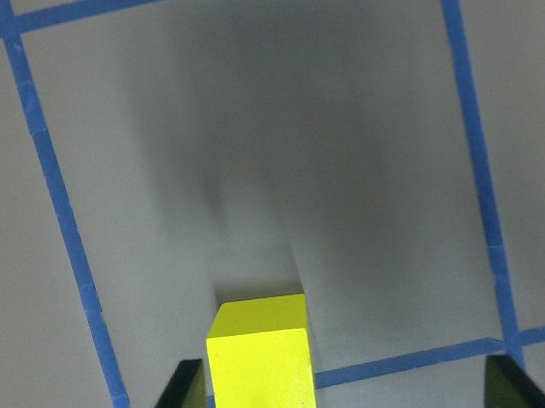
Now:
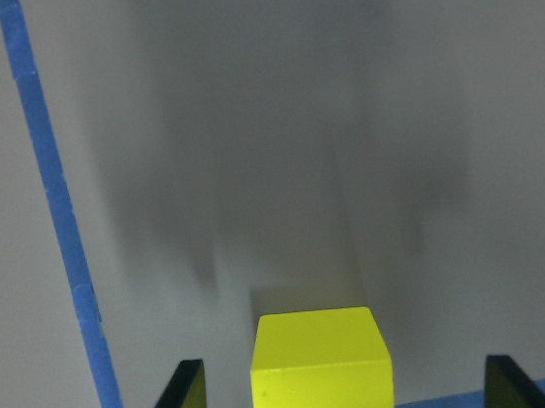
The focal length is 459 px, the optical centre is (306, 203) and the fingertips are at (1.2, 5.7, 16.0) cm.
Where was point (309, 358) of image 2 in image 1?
[249, 329]
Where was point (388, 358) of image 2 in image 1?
[308, 327]
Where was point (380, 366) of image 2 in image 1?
[303, 332]
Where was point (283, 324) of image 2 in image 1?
[237, 307]
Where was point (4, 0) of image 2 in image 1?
[21, 77]
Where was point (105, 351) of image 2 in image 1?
[106, 334]
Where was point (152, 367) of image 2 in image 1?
[142, 345]
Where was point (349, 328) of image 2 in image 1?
[284, 308]
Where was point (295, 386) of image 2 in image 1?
[239, 349]
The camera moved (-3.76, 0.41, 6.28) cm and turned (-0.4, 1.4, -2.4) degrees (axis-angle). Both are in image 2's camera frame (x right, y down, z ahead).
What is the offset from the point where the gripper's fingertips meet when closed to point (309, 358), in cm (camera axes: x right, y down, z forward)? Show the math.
Match in image 1: (249, 329)
Lens distortion: small
Without the rotation = (249, 329) rotated by (0.4, -1.4, 2.4) degrees = (233, 323)
Shift in x = 233 - 309 = -76 px
Pixels from centre = 233 - 306 = -73 px
Depth = (focal length * move right - pixels from centre * move ahead) / shift = (459 * (-3.76) - (-73) * 6.28) / (-76) = (-1725.84 - (-458.44)) / (-76) = -1267.4 / (-76) = 16.7 cm
Right of the camera = (x - centre x) * depth / focal length = (309 - 306) * 16.7 / 459 = 0.1 cm
Down from the camera = (y - centre y) * depth / focal length = (358 - 203) * 16.7 / 459 = 5.6 cm
From the fingertips = (right, down, depth) - fingertips = (0.1, 5.6, 16.7) - (1.2, 5.7, 16.0) = (-1.1, -0.1, 0.7) cm
Between the fingers? maybe
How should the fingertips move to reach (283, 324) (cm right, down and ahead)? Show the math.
Match in image 1: (237, 307)
Lens distortion: small
Without the rotation = (237, 307) rotated by (0.4, -1.4, 2.4) degrees = (221, 301)
Shift in x = 221 - 283 = -62 px
Pixels from centre = 221 - 306 = -85 px
Depth = (focal length * move right - pixels from centre * move ahead) / shift = (459 * (-3.76) - (-85) * 6.28) / (-62) = (-1725.84 - (-533.8)) / (-62) = -1192.04 / (-62) = 19.2 cm
Right of the camera = (x - centre x) * depth / focal length = (283 - 306) * 19.2 / 459 = -1.0 cm
Down from the camera = (y - centre y) * depth / focal length = (324 - 203) * 19.2 / 459 = 5.1 cm
From the fingertips = (right, down, depth) - fingertips = (-1.0, 5.1, 19.2) - (1.2, 5.7, 16.0) = (-2.2, -0.6, 3.2) cm
Between the fingers? no
